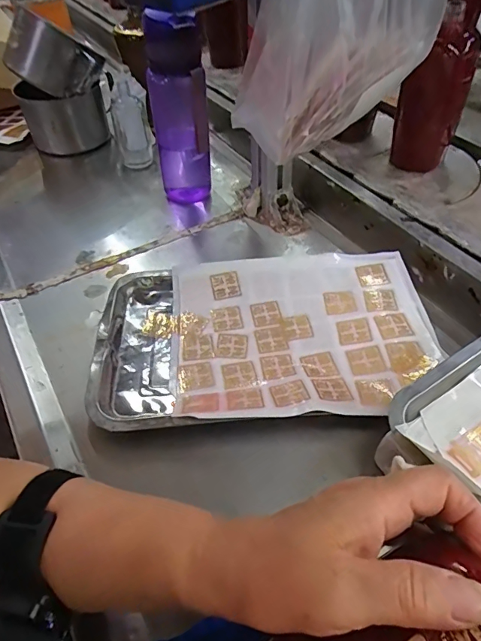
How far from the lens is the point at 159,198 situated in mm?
684

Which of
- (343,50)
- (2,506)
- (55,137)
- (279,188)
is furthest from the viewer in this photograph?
(55,137)

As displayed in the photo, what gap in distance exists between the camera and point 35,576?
0.229 m

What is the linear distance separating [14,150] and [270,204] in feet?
1.623

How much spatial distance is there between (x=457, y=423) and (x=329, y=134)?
26.6 cm

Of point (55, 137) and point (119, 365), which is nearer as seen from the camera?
point (119, 365)

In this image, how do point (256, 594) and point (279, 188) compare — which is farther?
point (279, 188)

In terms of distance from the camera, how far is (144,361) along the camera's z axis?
16.99 inches

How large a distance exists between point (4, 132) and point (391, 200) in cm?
68.5

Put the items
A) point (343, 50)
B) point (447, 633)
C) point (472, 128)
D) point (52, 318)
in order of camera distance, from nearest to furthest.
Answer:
1. point (447, 633)
2. point (343, 50)
3. point (52, 318)
4. point (472, 128)

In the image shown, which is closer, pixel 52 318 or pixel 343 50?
pixel 343 50

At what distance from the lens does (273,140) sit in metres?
0.416

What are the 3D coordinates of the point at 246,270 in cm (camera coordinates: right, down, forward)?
(0.8, -6.0, 50.6)

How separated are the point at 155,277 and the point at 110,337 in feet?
0.317

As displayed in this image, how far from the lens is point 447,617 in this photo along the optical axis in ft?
0.533

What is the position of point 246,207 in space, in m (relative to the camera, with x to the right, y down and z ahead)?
(0.009, -0.160, 0.599)

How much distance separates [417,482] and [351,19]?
1.054ft

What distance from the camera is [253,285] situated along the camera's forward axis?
496 millimetres

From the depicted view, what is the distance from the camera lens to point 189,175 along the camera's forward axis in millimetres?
618

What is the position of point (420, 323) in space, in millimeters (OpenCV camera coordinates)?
(187, 3, 441)

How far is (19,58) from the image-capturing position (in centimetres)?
64.4

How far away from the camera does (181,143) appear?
59.1 cm

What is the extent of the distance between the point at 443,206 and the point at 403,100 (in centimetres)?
14.9
